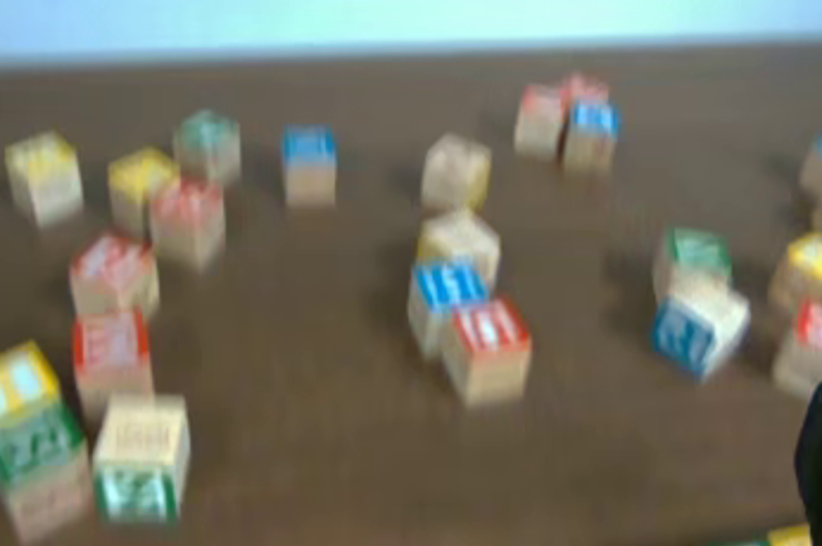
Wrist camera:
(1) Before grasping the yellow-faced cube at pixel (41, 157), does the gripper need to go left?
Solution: yes
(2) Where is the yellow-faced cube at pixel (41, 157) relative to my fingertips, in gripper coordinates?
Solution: 188 mm to the left, 114 mm down, 327 mm forward
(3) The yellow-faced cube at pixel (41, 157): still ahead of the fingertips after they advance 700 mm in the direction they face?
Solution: no
